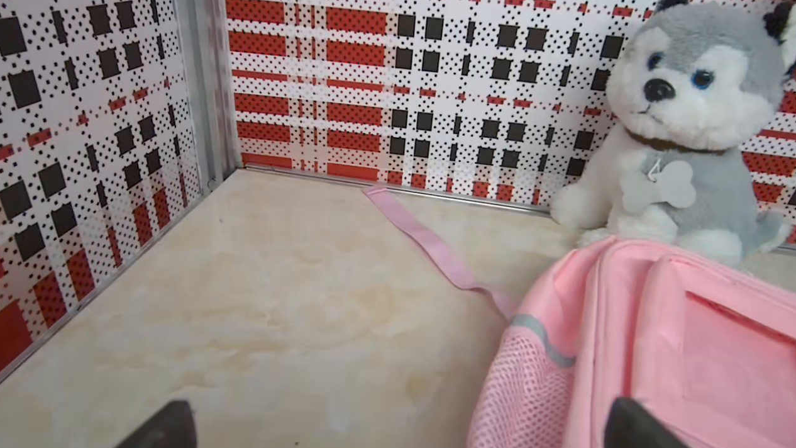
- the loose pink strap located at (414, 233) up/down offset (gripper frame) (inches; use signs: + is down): 6.0
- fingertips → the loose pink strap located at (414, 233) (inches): 13.3
